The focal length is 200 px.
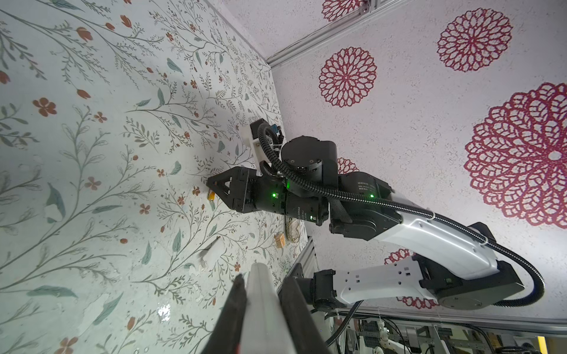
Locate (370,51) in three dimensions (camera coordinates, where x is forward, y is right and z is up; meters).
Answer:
(0.729, 0.382, 0.426)

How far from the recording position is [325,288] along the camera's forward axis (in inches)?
19.91

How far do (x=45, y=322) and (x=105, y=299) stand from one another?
4.4 centimetres

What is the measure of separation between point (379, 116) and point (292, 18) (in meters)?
0.45

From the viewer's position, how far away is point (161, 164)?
296 mm

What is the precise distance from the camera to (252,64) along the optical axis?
671 mm

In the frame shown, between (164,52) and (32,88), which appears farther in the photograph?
(164,52)

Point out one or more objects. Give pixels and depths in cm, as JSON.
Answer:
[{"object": "remote", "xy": [260, 309], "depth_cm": 7.0}]

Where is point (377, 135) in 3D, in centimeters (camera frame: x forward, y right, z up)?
(73.8, 41.5, 13.8)

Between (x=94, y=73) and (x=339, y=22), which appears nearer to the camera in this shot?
(x=94, y=73)

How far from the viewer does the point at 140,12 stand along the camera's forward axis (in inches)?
12.48

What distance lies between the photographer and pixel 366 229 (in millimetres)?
255

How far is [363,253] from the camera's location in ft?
2.59

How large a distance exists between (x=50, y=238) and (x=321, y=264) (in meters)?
0.88

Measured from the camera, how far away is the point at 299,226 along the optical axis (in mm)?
648

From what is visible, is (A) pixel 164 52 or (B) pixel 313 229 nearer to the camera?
(A) pixel 164 52

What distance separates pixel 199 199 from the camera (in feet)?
1.13

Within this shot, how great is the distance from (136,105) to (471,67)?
0.91m
